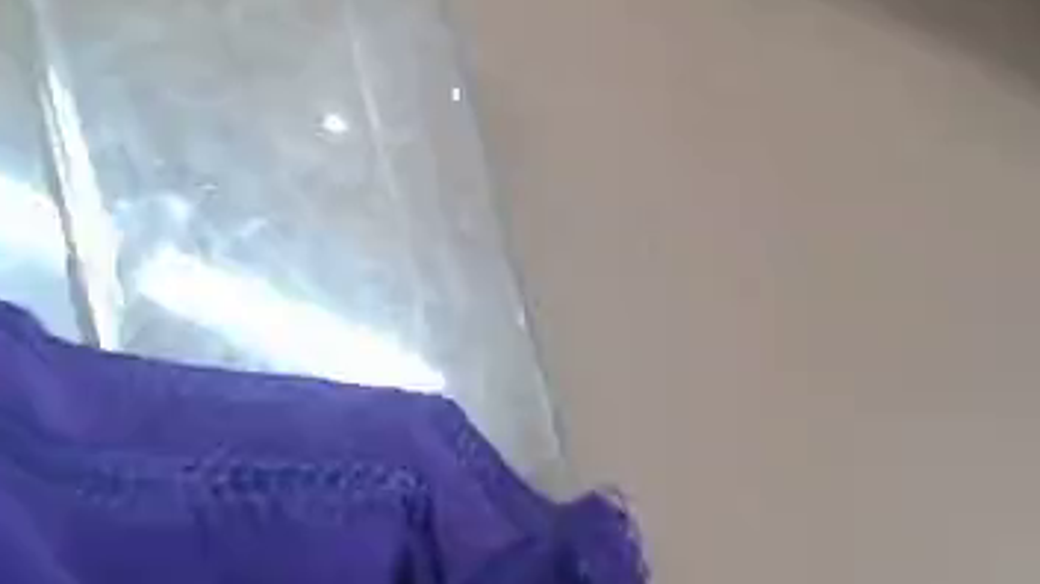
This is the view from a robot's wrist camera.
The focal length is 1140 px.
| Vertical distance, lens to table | 35.6 centimetres |
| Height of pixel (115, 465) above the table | 14.3 centimetres |
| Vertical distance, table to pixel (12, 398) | 12.9 centimetres |
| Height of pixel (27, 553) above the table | 13.2 centimetres |
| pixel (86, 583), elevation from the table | 13.5 centimetres |
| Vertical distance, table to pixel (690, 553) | 0.0 centimetres |
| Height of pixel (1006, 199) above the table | 0.0 centimetres |
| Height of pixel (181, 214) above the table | 14.1 centimetres |
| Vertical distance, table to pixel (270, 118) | 14.2 centimetres |
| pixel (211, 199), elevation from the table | 14.1 centimetres |
